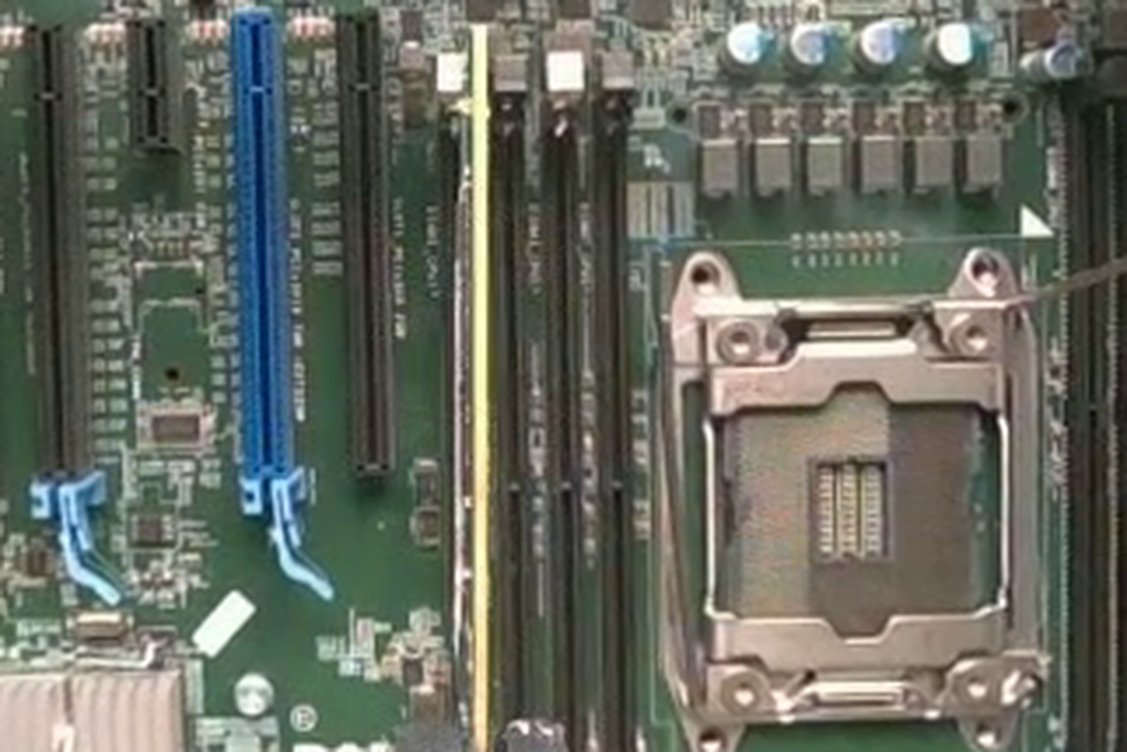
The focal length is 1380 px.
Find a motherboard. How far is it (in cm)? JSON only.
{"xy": [159, 393], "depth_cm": 28.0}
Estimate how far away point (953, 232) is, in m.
0.28
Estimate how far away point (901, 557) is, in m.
0.28
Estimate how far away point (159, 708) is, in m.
0.27
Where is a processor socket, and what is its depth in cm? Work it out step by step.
Position in the image: (845, 501)
Edges: (846, 303), (852, 723)
Size in the image = sqrt((852 - 846)^2 + (723 - 303)^2) = 420 px
True size: about 8.4 cm
Distance = focal length * true size / size in the image = 1380 * 8.4 / 420 = 27.6 cm
